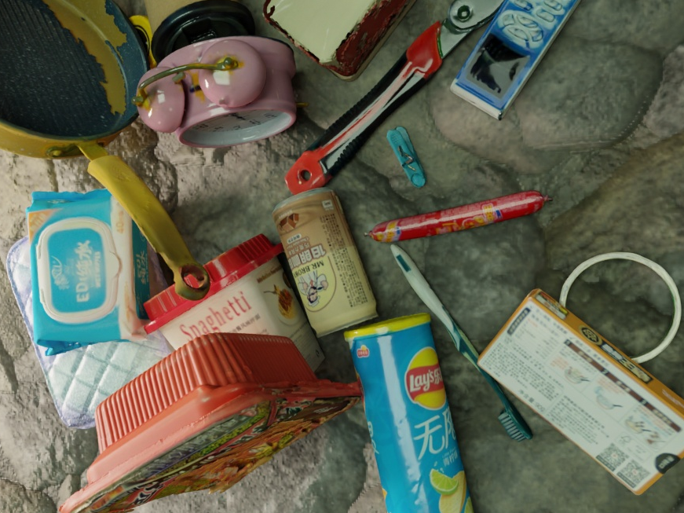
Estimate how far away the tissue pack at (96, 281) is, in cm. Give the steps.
Opposite edges: (89, 191), (89, 345)
Physical span ~ 12.9 cm
Span in pixels = 345 - 191 = 154 px
Focal length ~ 720 px
Depth = focal length * physical span / span in pixels = 720 * 12.9 / 154 = 60.3 cm
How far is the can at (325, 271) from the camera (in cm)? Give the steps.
Opposite edges: (299, 193), (349, 327)
Physical span ~ 12.0 cm
Span in pixels = sqrt((349 - 299)**2 + (327 - 193)**2) = 143 px
Depth = focal length * physical span / span in pixels = 720 * 12.0 / 143 = 60.4 cm
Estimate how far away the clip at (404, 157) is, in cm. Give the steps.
Opposite edges: (393, 129), (422, 186)
Physical span ~ 5.3 cm
Span in pixels = sqrt((422 - 393)**2 + (186 - 129)**2) = 64 px
Depth = focal length * physical span / span in pixels = 720 * 5.3 / 64 = 59.6 cm
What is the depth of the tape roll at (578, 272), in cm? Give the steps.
Opposite edges: (578, 265), (673, 338)
Physical span ~ 9.1 cm
Span in pixels = sqrt((673 - 578)**2 + (338 - 265)**2) = 120 px
Depth = focal length * physical span / span in pixels = 720 * 9.1 / 120 = 54.6 cm
